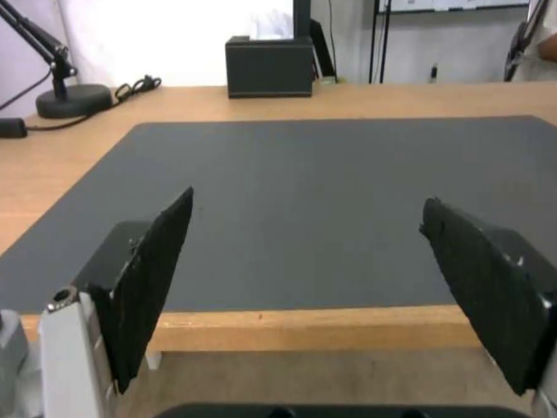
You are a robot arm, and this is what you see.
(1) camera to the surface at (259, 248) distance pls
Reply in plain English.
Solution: The distance between the lens and the surface at (259, 248) is 12.5 in.
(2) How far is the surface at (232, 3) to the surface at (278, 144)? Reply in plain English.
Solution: The distance of the surface at (232, 3) from the surface at (278, 144) is about 16.9 in.
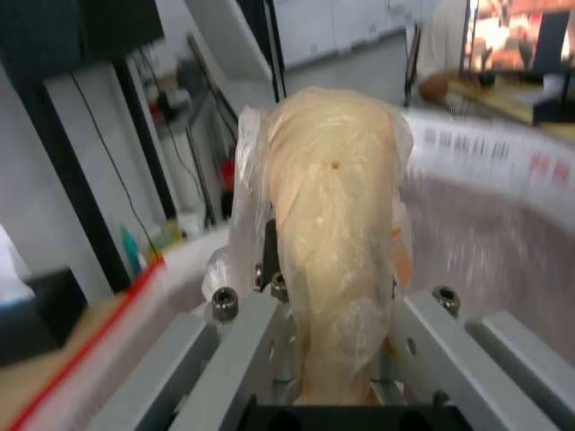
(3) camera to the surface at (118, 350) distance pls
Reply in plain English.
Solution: The distance between the lens and the surface at (118, 350) is 9.2 in.
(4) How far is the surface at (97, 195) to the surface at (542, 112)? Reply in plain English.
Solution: The distance of the surface at (97, 195) from the surface at (542, 112) is about 60.0 in.
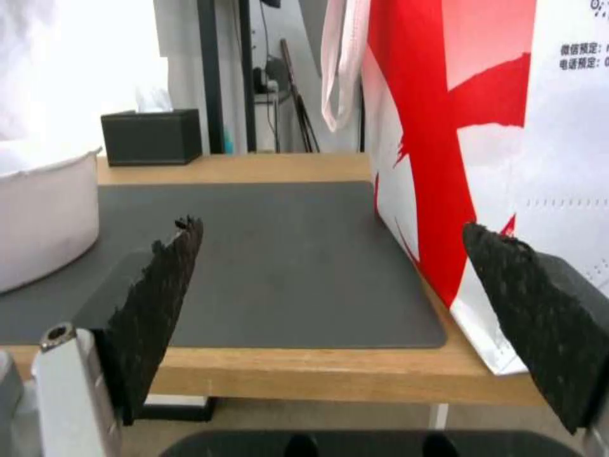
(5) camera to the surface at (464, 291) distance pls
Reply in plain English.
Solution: The distance between the lens and the surface at (464, 291) is 9.4 in.
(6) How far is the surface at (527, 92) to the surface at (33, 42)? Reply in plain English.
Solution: The distance of the surface at (527, 92) from the surface at (33, 42) is about 44.9 in.
